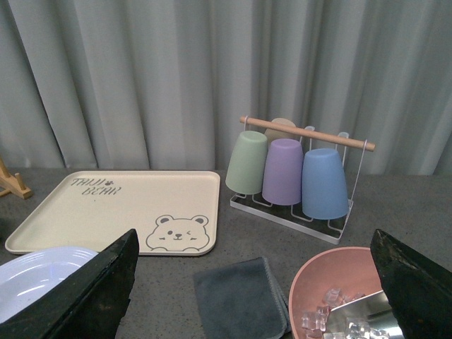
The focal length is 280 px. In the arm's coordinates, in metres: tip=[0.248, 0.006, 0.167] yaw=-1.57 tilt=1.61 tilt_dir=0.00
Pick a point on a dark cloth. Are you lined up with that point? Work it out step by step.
Dark cloth: at (240, 297)
Where the gripper would land if it went straight down: below the picture
Offset right in the picture ≈ 0.004 m
Offset up in the picture ≈ 0.198 m
Picture right, in the arm's axes = (cos(yaw), sin(yaw)) = (cos(-1.57), sin(-1.57)) = (0.001, -1.000)
Picture up, in the arm's axes = (-sin(yaw), cos(yaw)) = (1.000, 0.001)
Move = offset right × picture right + offset up × picture up = 0.004 × (0.001, -1.000) + 0.198 × (1.000, 0.001) = (0.198, -0.004) m
New position = tip + move = (0.248, 0.006) + (0.198, -0.004) = (0.446, 0.002) m
Length of the move = √(0.198² + (-0.004)²) = 0.198 m
Lined up (within 0.02 m)? 0.198 ≥ 0.02, so no
